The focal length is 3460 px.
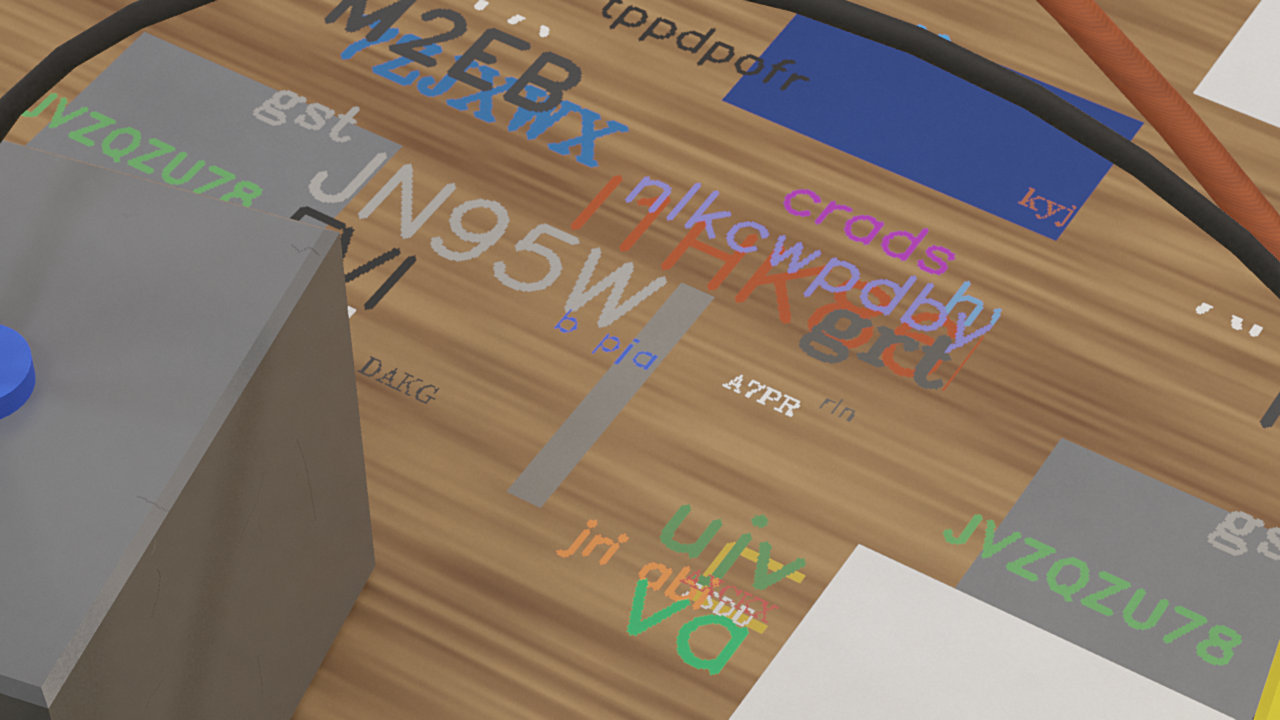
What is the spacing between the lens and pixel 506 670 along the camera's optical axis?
65.8cm

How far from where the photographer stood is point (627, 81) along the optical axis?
0.77 metres

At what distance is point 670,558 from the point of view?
67.6 cm

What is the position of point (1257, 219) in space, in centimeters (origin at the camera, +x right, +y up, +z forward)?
(9.2, 2.1, 51.8)

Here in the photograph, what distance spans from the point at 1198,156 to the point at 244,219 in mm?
174

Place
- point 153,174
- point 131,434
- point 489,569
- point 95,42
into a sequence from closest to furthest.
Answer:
point 95,42, point 131,434, point 489,569, point 153,174

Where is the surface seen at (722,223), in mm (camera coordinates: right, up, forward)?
(18, 29, 736)

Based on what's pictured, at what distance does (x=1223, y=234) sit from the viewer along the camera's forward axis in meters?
0.42

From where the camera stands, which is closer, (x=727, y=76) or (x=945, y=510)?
(x=945, y=510)

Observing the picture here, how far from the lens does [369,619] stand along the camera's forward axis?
666 mm

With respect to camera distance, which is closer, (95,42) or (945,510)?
(95,42)

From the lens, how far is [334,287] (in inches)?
23.95

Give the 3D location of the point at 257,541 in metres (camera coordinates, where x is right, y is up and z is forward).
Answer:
(-0.067, -0.032, 0.605)

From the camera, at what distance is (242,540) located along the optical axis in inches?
23.54

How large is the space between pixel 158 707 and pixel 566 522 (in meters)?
0.12

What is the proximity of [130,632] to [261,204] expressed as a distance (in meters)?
0.20

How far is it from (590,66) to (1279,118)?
0.15 m

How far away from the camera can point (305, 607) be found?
0.64 m

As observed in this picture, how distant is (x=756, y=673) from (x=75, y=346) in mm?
152

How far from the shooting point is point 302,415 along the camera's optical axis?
61.0 centimetres

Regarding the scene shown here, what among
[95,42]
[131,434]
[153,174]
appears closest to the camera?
[95,42]

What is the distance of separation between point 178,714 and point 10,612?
5.4cm

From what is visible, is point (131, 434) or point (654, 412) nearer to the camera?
point (131, 434)
